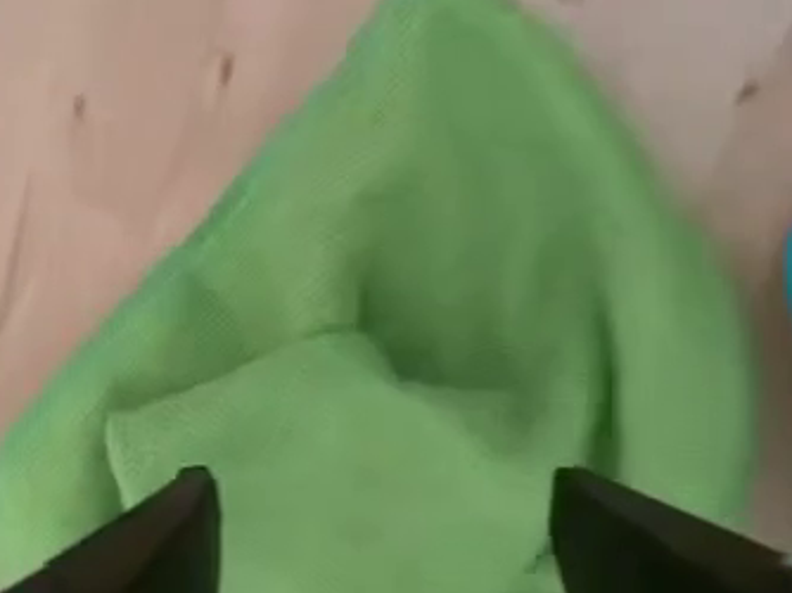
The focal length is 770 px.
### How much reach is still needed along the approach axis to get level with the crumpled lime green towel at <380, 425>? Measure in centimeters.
roughly 8.1 cm

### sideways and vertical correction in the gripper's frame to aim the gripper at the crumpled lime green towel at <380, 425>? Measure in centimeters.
0.6 cm right, then 2.0 cm down

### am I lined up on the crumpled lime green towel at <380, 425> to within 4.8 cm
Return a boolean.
true

